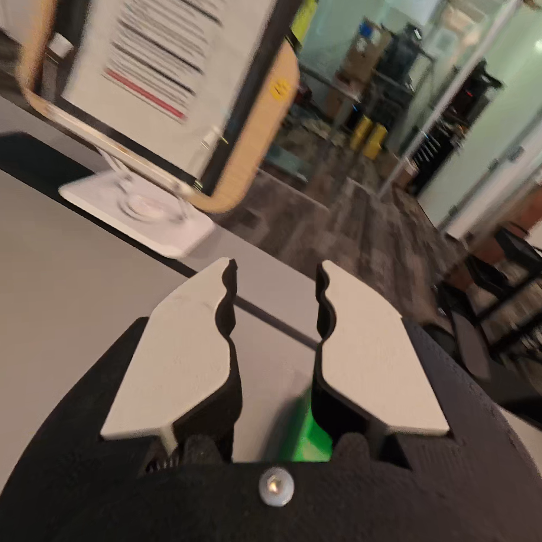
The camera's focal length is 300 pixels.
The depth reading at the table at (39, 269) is 0.400 meters.
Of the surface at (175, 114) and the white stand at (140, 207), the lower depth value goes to the surface at (175, 114).
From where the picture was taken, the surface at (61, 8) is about 0.396 meters away.
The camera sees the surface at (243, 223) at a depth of 2.068 meters.
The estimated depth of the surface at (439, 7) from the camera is 4.403 meters.
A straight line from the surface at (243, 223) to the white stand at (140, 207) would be 1.531 meters long.
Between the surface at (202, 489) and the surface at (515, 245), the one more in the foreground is the surface at (202, 489).
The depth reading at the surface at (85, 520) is 0.046 meters.
